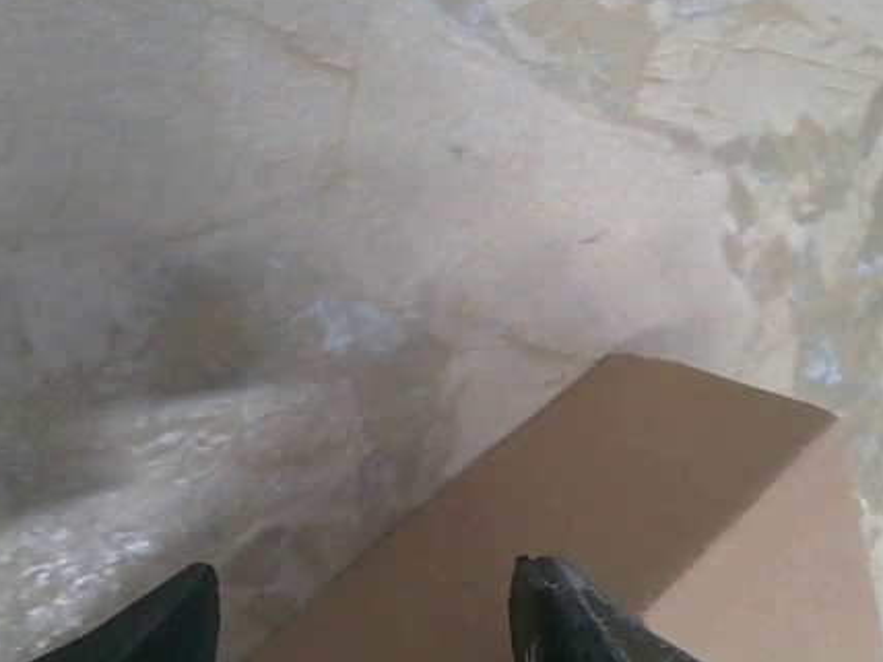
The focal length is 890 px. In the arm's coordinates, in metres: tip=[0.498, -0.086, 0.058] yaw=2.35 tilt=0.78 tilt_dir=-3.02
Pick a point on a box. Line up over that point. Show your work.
Box: pixel (671, 479)
Where the gripper would land: (279, 497)
Error right in the image ≈ 0.066 m
Error up in the image ≈ 0.005 m
Image right, in the arm's axes = (cos(yaw), sin(yaw)) = (cos(2.35), sin(2.35)) = (-0.703, 0.711)
Image up, in the arm's axes = (-sin(yaw), cos(yaw)) = (-0.711, -0.703)
Move = error right × image right + error up × image up = 0.066 × (-0.703, 0.711) + 0.005 × (-0.711, -0.703) = (-0.050, 0.043) m
Target = tip + move = (0.498, -0.086) + (-0.050, 0.043) = (0.448, -0.043) m
Distance to move = √((-0.050)² + 0.043²) = 0.066 m
Lined up to begin with (within 0.02 m)? 0.066 ≥ 0.02, so no
